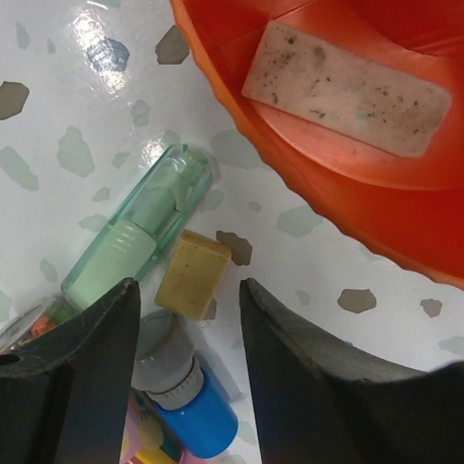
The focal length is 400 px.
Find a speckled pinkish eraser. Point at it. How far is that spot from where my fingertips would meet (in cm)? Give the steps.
Where the fingertips would meet: pixel (188, 287), depth ≈ 14.9 cm
Speckled pinkish eraser: pixel (346, 87), depth ≈ 10.6 cm
Ahead = object depth - fingertip depth = 10.6 - 14.9 = -4.3 cm
Right of the fingertips ≈ 4.3 cm
Down from the fingertips ≈ -5.9 cm
Total distance = √(ahead² + right² + down²) = √((-4.3)² + 4.3² + (-5.9)²) = 8.5 cm
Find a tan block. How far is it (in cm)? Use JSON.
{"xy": [191, 274], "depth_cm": 16.1}
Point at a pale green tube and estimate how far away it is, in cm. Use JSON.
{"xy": [138, 234], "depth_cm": 15.7}
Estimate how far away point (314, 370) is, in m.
0.067
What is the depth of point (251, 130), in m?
0.061
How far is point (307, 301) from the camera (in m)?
0.173
